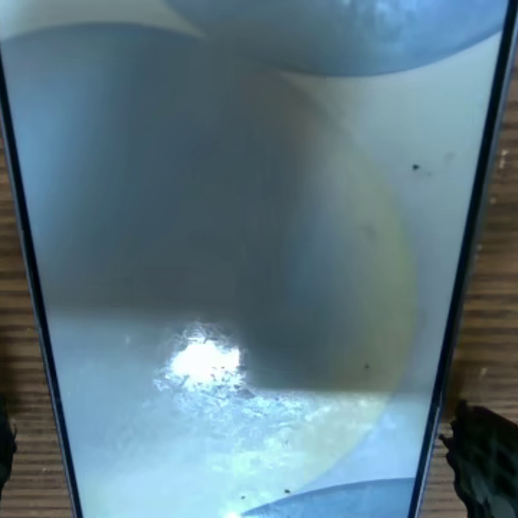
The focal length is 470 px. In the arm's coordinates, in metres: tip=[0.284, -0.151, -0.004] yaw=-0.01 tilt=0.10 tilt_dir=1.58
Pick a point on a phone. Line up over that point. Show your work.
Phone: at (249, 138)
Where the gripper would land: (231, 409)
Offset right in the picture ≈ 0.002 m
Offset up in the picture ≈ 0.056 m
Picture right, in the arm's axes = (cos(yaw), sin(yaw)) = (cos(-0.01), sin(-0.01)) = (1.000, -0.010)
Picture up, in the arm's axes = (-sin(yaw), cos(yaw)) = (0.010, 1.000)
Move = offset right × picture right + offset up × picture up = 0.002 × (1.000, -0.010) + 0.056 × (0.010, 1.000) = (0.003, 0.056) m
New position = tip + move = (0.284, -0.151) + (0.003, 0.056) = (0.287, -0.095) m
Length of the move = √(0.003² + 0.056²) = 0.056 m
Lined up before the move (within 0.02 m)? 0.056 ≥ 0.02, so no
